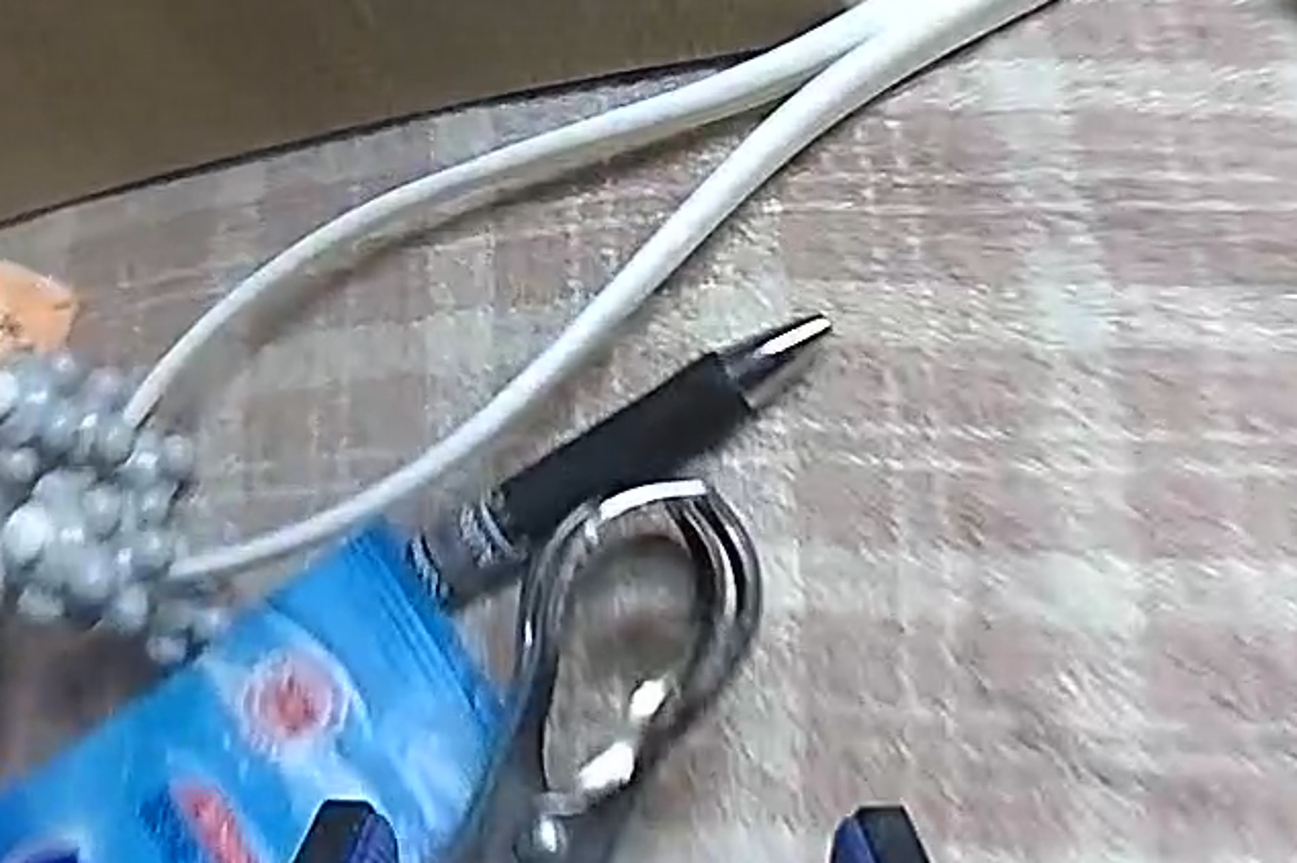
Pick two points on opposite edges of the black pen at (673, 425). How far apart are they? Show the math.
True size ≈ 7.0 cm
Endpoints: (429, 577), (828, 329)
Size in pixels = √((828 - 429)² + (577 - 329)²) = 470 px
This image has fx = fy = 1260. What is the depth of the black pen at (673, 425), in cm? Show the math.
Depth = focal length · true size / size in pixels = 1260 · 7.0 / 470 = 18.8 cm
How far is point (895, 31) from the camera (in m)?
0.18
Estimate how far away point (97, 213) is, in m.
0.23
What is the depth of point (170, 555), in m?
0.20
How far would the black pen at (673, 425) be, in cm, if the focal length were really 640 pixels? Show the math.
Depth = focal length · true size / size in pixels = 640 · 7.0 / 470 = 9.5 cm
